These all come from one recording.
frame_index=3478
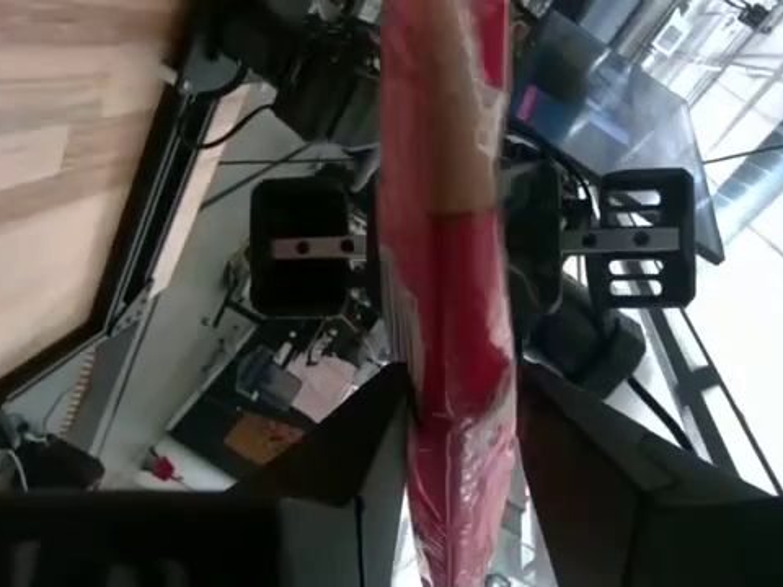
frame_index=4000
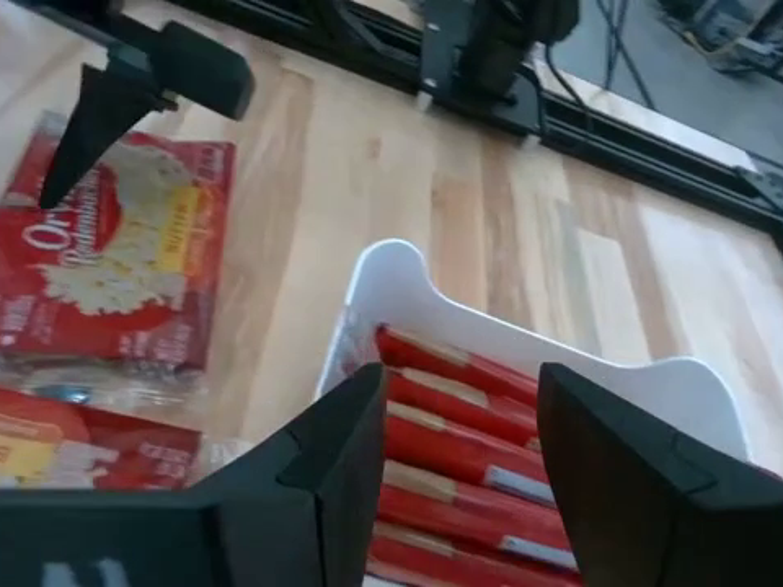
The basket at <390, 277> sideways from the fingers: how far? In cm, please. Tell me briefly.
Just about 2.2 cm left.

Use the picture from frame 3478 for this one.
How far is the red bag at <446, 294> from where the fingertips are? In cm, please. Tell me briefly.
The gap is 2.6 cm.

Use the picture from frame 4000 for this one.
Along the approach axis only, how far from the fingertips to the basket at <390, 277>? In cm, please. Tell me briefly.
Around 13.4 cm forward.

